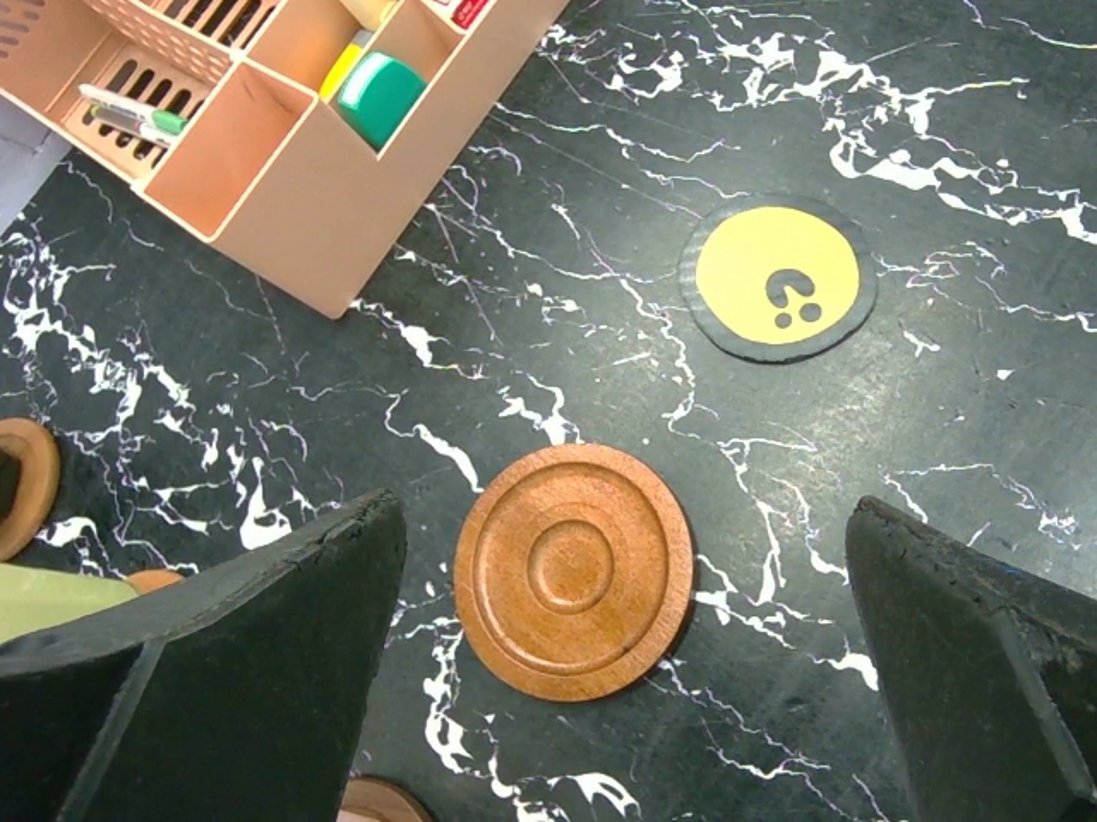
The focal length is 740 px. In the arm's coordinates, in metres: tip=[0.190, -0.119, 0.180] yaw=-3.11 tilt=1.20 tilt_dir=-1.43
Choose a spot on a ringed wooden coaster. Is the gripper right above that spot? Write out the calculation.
Ringed wooden coaster: at (573, 571)
Going straight down, the gripper lands at: (737, 580)
Error right in the image ≈ -0.070 m
Error up in the image ≈ 0.005 m
Image right, in the arm's axes = (cos(yaw), sin(yaw)) = (cos(-3.11), sin(-3.11)) = (-1.000, -0.032)
Image up, in the arm's axes = (-sin(yaw), cos(yaw)) = (0.032, -1.000)
Move = error right × image right + error up × image up = -0.070 × (-1.000, -0.032) + 0.005 × (0.032, -1.000) = (0.070, -0.003) m
New position = tip + move = (0.190, -0.119) + (0.070, -0.003) = (0.260, -0.122) m
Distance to move = √(0.070² + (-0.003)²) = 0.070 m
Lined up (within 0.02 m)? 0.070 ≥ 0.02, so no
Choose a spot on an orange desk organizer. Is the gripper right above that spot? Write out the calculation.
Orange desk organizer: at (245, 137)
Going straight down, the gripper lands at: (737, 580)
Error right in the image ≈ -0.232 m
Error up in the image ≈ 0.220 m
Image right, in the arm's axes = (cos(yaw), sin(yaw)) = (cos(-3.11), sin(-3.11)) = (-1.000, -0.032)
Image up, in the arm's axes = (-sin(yaw), cos(yaw)) = (0.032, -1.000)
Move = error right × image right + error up × image up = -0.232 × (-1.000, -0.032) + 0.220 × (0.032, -1.000) = (0.239, -0.213) m
New position = tip + move = (0.190, -0.119) + (0.239, -0.213) = (0.429, -0.332) m
Distance to move = √(0.239² + (-0.213)²) = 0.320 m
Lined up (within 0.02 m)? 0.320 ≥ 0.02, so no
